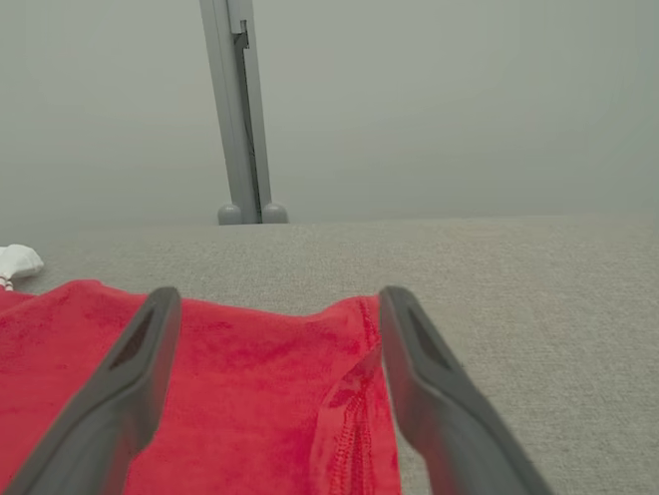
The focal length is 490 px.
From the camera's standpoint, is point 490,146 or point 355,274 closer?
point 355,274

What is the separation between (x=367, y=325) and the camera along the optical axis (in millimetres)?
268

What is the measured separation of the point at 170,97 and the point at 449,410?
702 millimetres

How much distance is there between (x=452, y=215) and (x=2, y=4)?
709 millimetres

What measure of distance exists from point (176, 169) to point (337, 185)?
9.85 inches

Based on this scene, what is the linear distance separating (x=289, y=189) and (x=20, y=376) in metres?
0.544

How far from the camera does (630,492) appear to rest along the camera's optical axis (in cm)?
20.8

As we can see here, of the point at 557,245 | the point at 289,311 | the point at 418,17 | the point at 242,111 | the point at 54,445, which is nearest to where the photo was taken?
the point at 54,445

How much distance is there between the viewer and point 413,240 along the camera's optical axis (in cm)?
40.2

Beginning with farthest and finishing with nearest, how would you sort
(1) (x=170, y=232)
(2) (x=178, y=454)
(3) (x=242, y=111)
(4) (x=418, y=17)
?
(3) (x=242, y=111), (4) (x=418, y=17), (1) (x=170, y=232), (2) (x=178, y=454)

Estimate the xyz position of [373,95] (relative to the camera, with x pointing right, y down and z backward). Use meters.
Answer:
(0.057, -0.208, -0.682)

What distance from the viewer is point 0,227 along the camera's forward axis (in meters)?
0.795

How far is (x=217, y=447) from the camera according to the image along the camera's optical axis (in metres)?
0.211

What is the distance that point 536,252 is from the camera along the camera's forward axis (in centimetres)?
37.9

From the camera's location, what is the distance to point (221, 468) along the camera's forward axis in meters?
0.201

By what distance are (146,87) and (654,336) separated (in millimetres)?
654

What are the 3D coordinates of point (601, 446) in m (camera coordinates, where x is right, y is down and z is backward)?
(0.119, 0.088, -0.227)

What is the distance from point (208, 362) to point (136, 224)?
0.595 m

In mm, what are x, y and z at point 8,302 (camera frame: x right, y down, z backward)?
(-212, 37, -299)

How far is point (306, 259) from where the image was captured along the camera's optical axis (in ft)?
1.212

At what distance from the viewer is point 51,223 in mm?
787

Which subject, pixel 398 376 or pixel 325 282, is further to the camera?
pixel 325 282

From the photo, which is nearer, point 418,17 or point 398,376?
point 398,376
